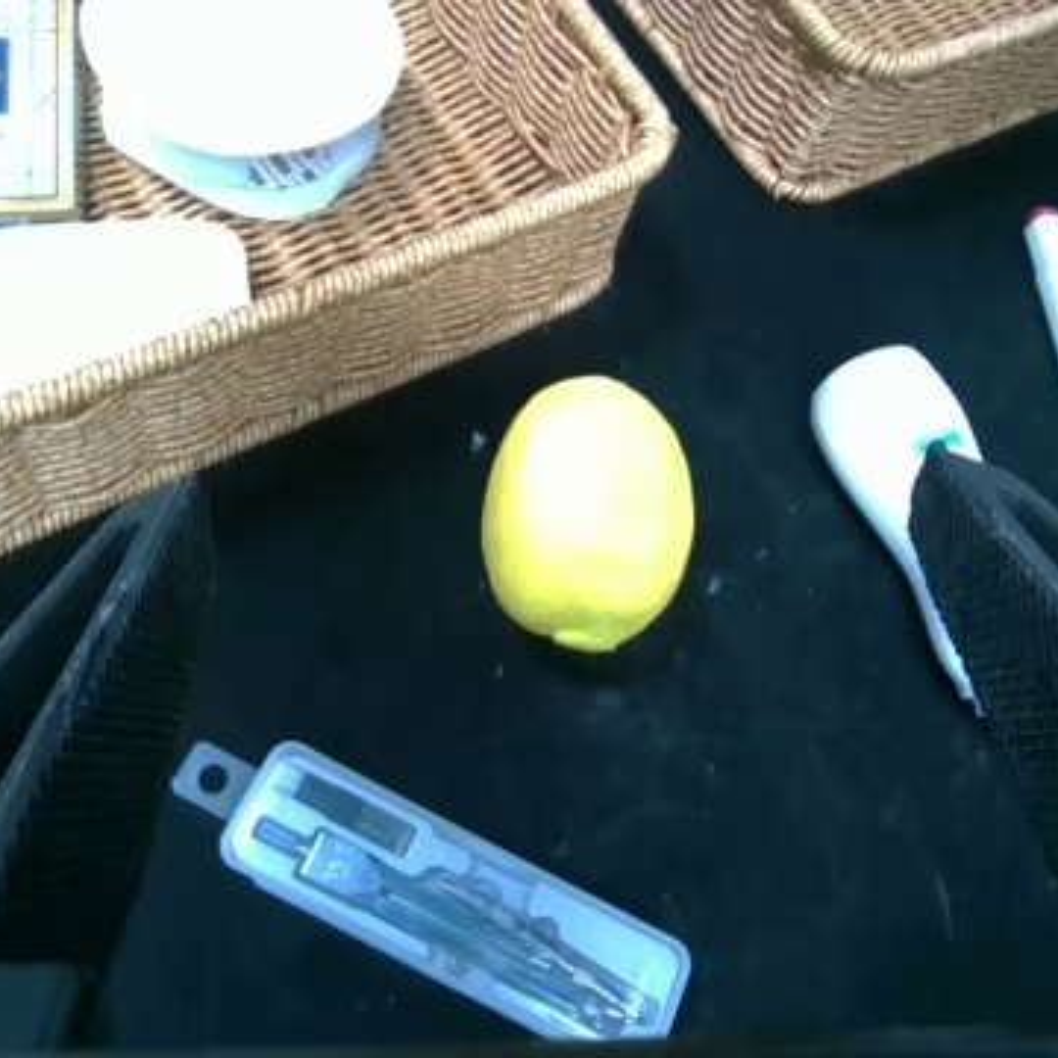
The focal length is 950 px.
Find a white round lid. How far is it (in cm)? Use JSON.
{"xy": [245, 74], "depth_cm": 31.0}
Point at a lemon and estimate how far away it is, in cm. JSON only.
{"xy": [592, 480], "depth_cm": 25.7}
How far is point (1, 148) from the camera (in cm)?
30.2
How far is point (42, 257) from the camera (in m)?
0.28
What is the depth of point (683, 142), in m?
0.40
